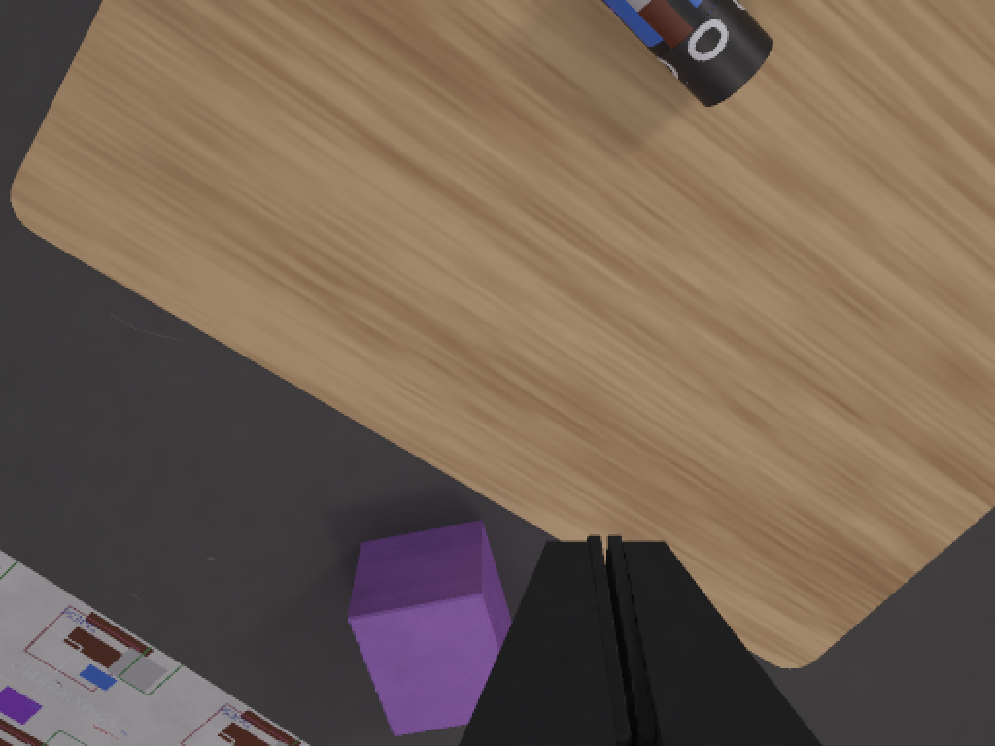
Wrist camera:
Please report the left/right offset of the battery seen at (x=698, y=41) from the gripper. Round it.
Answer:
0.04 metres to the right, more or less.
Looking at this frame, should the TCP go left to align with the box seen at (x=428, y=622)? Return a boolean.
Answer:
True
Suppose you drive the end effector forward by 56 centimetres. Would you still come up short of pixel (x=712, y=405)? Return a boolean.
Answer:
False
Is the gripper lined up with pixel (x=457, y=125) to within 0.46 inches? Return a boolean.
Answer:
False
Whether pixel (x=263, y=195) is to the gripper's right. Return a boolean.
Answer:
False
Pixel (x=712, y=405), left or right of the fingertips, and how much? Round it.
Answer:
Close to 0.07 metres to the right.
